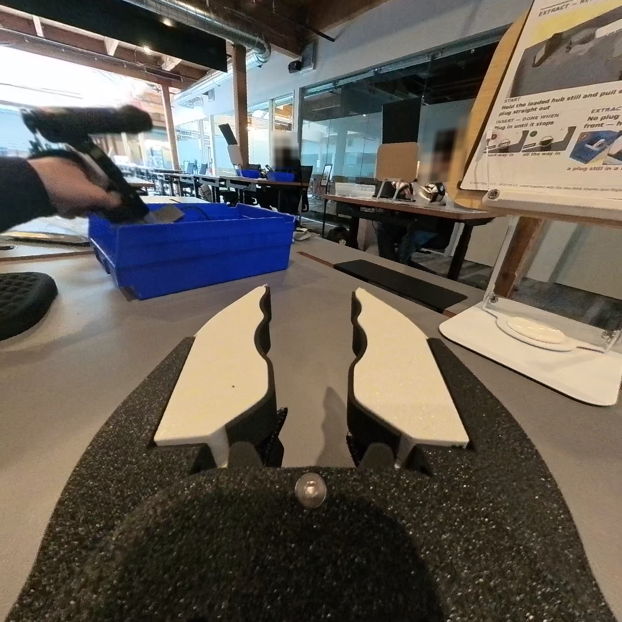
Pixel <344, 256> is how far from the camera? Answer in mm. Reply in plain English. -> The estimated depth of pixel <344, 256> from the camera is 651 mm.
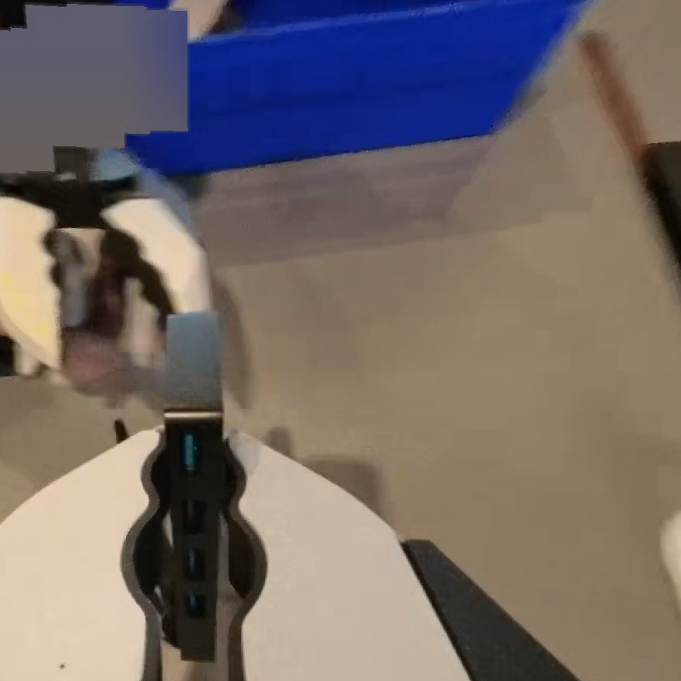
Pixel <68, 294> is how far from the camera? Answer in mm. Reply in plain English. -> The estimated depth of pixel <68, 294> from the camera is 269 mm.
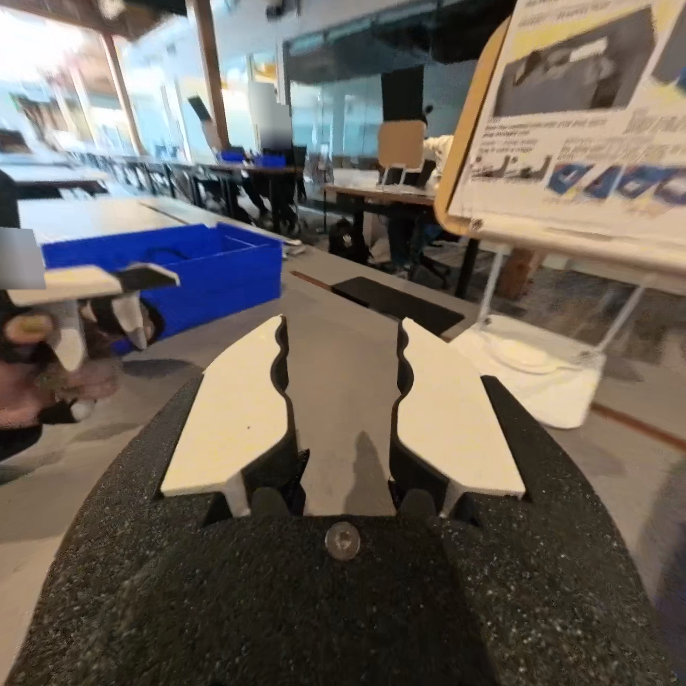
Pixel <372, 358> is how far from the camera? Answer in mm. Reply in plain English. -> The estimated depth of pixel <372, 358> from the camera is 388 mm.
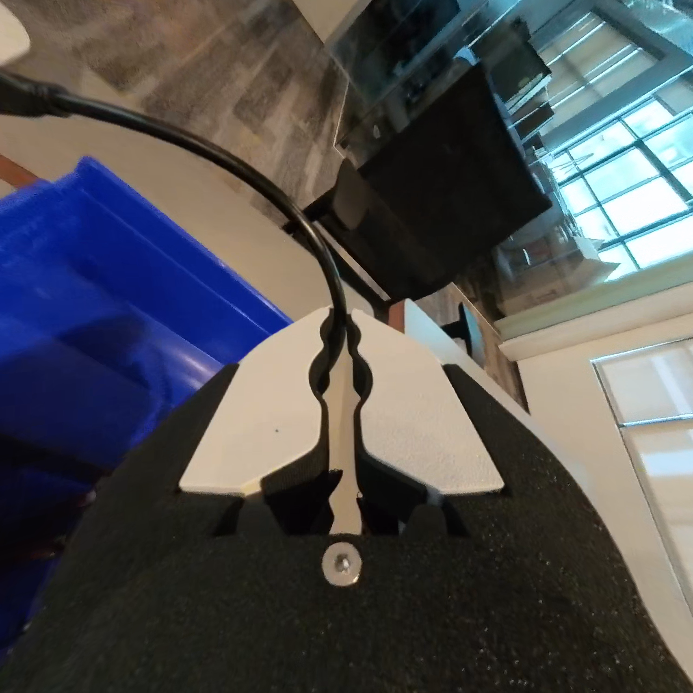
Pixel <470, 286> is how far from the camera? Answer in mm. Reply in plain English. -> The estimated depth of pixel <470, 286> from the camera is 3591 mm.
